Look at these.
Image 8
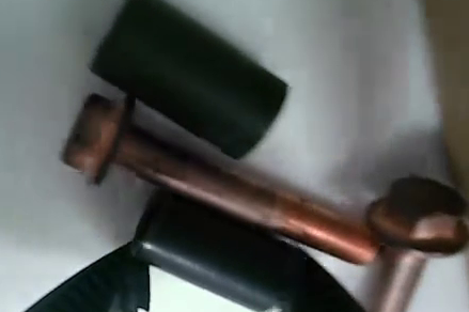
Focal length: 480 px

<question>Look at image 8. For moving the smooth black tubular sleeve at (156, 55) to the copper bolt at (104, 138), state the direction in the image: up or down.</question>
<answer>Down</answer>
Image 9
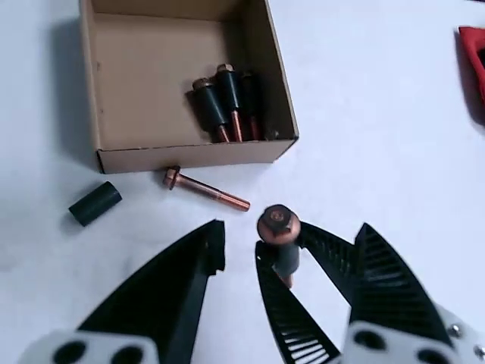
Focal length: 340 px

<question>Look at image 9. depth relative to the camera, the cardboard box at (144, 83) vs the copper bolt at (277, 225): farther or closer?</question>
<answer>Farther</answer>
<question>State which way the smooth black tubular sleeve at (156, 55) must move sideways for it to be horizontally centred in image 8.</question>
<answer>Right</answer>
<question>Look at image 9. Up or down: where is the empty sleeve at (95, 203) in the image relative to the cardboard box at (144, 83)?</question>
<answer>Down</answer>
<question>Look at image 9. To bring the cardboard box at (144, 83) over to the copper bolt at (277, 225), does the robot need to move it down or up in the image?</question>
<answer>Down</answer>
